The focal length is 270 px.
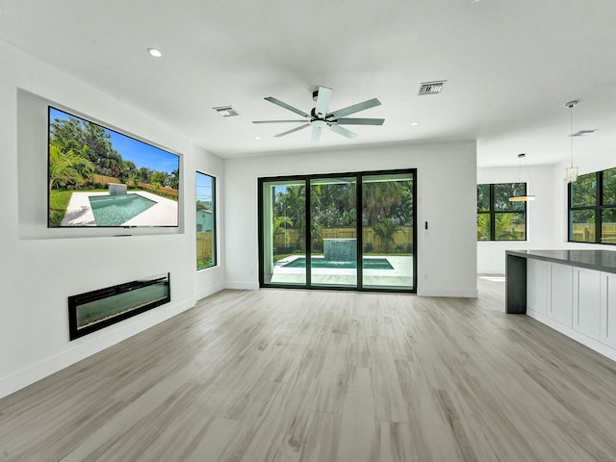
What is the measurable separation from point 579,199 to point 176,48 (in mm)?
8954

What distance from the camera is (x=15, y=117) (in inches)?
90.5

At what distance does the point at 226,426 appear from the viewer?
1820mm

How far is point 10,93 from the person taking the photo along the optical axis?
89.4 inches

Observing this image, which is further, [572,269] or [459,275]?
[459,275]

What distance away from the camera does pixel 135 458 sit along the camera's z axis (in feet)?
5.17

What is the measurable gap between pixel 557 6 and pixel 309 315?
401 centimetres

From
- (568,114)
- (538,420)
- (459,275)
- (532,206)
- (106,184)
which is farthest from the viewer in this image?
(532,206)

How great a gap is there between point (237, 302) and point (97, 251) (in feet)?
7.88

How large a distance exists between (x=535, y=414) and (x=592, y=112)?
4.20m

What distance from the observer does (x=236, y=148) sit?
5.32 meters

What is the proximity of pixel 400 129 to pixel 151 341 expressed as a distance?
4601mm

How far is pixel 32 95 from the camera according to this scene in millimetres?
2463

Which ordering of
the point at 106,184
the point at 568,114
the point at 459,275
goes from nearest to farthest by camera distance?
the point at 106,184, the point at 568,114, the point at 459,275

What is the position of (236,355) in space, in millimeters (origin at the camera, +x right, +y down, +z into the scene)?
(-741, 1288, 2834)

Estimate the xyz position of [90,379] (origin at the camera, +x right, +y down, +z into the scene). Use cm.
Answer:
(-193, 132, 244)

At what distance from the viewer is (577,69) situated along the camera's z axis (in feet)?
8.91

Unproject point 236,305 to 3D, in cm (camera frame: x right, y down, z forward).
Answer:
(-123, 128, 470)

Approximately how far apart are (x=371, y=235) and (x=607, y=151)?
5.41 m

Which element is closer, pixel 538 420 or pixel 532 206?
pixel 538 420

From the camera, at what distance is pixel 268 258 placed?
6117 millimetres

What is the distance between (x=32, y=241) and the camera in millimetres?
2414

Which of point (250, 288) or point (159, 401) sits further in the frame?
point (250, 288)
